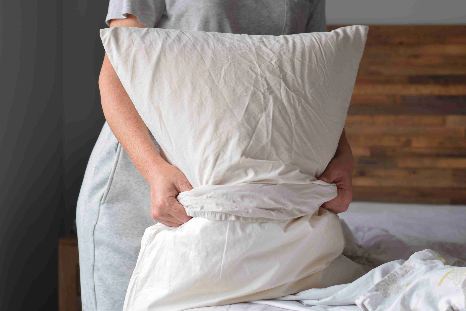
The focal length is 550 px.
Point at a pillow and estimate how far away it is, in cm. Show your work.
Location: (242, 111)
Endpoints: (108, 55), (335, 145)
Size in pixels = √((335 − 108)² + (145 − 55)²) = 244 px
Physical size ≈ 45.0 cm
Depth = focal length × physical size / size in pixels = 550 × 45.0 / 244 = 101.4 cm
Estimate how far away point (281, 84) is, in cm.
101.5
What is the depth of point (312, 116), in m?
1.024
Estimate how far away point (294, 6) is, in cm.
132.7
